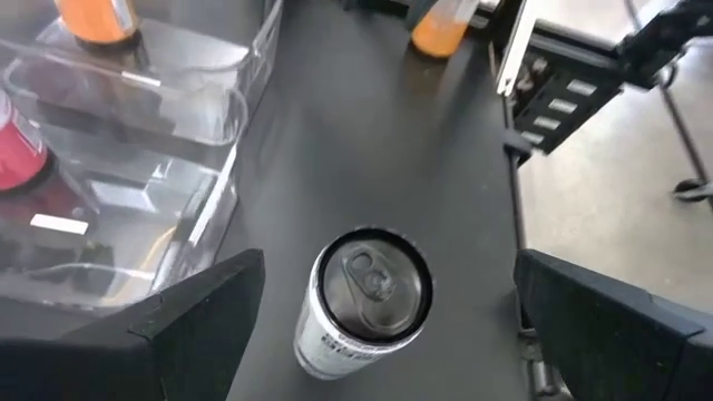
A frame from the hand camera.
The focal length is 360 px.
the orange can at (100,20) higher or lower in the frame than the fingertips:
higher
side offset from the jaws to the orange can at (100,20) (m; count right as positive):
-0.271
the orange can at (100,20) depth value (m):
0.358
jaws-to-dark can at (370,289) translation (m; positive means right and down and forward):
-0.005, 0.037, 0.044
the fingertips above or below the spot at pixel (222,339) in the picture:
above
